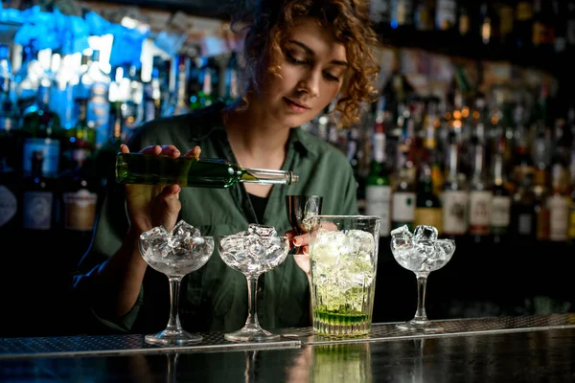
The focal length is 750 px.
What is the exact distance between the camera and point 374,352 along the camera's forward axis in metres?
1.05

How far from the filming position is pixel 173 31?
2836mm

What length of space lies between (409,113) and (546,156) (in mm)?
748

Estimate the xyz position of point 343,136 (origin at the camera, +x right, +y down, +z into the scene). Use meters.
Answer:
(0.22, -0.21, 2.91)

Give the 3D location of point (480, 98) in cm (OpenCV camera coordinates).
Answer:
(83, -40, 323)

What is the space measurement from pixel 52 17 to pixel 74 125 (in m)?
0.39

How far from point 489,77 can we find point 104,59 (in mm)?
1821

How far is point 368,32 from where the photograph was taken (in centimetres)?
175

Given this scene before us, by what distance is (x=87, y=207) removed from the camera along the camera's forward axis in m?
2.34

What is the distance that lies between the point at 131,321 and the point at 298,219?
0.54 m

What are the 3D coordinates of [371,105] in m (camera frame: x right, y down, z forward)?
(0.34, -0.34, 3.01)

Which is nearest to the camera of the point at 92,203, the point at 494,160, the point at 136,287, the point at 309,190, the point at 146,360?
the point at 146,360

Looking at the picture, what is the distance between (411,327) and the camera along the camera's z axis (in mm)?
1276

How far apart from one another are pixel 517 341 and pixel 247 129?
874 millimetres

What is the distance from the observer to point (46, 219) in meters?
2.32

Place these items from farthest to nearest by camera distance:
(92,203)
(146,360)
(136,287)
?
(92,203) > (136,287) > (146,360)

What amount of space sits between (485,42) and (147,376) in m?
2.68

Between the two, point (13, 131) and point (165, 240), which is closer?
point (165, 240)

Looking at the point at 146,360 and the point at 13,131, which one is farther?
the point at 13,131

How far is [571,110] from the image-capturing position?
3.44 metres

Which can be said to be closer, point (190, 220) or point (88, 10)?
point (190, 220)

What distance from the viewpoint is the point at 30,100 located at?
2588 mm

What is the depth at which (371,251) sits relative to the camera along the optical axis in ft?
3.79
